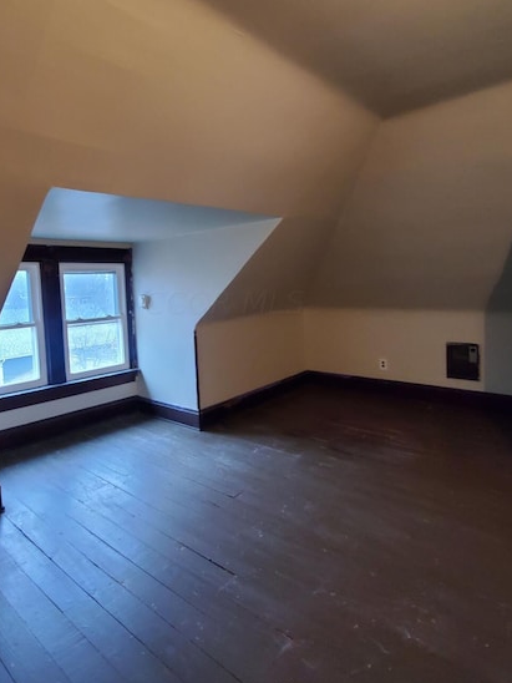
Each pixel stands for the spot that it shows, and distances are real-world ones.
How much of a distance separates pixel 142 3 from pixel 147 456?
2748 mm

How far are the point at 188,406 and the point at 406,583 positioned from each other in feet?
7.35

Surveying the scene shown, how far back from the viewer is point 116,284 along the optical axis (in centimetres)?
399

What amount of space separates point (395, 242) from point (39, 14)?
10.1 ft

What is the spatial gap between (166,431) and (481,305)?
297 centimetres

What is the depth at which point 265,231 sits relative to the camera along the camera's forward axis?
3082 millimetres

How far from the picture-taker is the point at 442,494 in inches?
105

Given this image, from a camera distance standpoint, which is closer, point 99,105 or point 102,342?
point 99,105

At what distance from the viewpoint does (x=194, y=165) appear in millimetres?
2137

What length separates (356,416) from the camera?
4043 mm

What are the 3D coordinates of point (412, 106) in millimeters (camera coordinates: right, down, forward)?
(929, -1409, 2532)

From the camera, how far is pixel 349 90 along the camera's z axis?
2.27 meters

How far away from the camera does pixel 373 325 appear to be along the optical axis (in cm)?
465

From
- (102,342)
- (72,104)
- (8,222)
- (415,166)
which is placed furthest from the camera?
(102,342)

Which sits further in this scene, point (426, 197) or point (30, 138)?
point (426, 197)

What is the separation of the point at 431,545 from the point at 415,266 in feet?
7.70

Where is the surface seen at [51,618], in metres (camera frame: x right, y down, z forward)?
(-0.79, 1.05, 1.71)

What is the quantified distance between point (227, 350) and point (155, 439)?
0.99 m

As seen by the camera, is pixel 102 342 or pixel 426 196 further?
pixel 102 342

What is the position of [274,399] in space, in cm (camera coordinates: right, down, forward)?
(18, 57, 458)

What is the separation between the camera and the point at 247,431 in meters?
3.69

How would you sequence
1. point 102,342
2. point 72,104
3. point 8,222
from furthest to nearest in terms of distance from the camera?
point 102,342
point 8,222
point 72,104

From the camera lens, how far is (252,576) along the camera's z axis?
1.97m
